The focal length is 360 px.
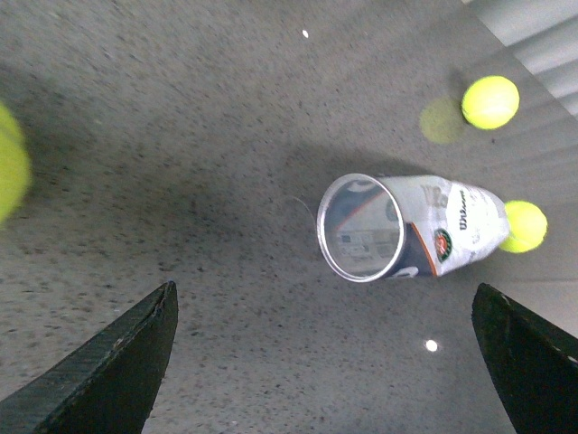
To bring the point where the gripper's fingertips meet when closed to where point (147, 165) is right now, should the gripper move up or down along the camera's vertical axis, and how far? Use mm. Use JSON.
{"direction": "up", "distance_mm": 54}

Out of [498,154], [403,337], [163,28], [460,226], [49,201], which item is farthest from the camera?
[498,154]

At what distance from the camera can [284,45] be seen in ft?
0.988

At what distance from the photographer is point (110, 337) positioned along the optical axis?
0.075 m

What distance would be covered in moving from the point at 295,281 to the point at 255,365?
65 mm

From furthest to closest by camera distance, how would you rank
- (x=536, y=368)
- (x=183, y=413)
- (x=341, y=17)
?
(x=341, y=17) > (x=183, y=413) > (x=536, y=368)

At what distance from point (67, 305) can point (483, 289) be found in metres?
0.177

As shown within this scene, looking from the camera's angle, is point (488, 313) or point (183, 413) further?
point (183, 413)

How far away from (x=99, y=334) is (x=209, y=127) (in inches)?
7.29

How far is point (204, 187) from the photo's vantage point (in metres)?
0.229

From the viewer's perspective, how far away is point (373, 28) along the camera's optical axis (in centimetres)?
40.2

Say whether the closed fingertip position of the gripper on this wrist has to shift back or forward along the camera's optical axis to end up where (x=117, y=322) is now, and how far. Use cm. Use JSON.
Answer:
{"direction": "back", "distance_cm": 2.1}

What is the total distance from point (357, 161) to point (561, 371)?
27.9 cm

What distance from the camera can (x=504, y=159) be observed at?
1.917 ft

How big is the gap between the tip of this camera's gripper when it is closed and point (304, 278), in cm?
16.9

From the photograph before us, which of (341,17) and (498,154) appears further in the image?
(498,154)

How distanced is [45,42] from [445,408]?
43.9 cm

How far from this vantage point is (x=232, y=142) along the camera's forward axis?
0.819 feet

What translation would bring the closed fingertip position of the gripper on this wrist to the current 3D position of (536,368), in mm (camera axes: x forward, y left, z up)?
(-24, -45, -10)

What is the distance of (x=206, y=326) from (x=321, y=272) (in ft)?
0.337

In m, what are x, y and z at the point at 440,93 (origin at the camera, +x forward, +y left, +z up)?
(0.481, -0.204, 0.172)

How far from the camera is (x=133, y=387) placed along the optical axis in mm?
77

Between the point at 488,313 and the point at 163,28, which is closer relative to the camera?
the point at 488,313

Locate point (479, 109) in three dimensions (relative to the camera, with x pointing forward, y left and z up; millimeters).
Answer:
(468, -249, 147)

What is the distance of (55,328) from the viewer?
6.60 inches

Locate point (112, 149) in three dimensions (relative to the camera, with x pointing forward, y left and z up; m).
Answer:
(0.198, 0.097, 0.040)

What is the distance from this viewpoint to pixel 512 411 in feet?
0.281
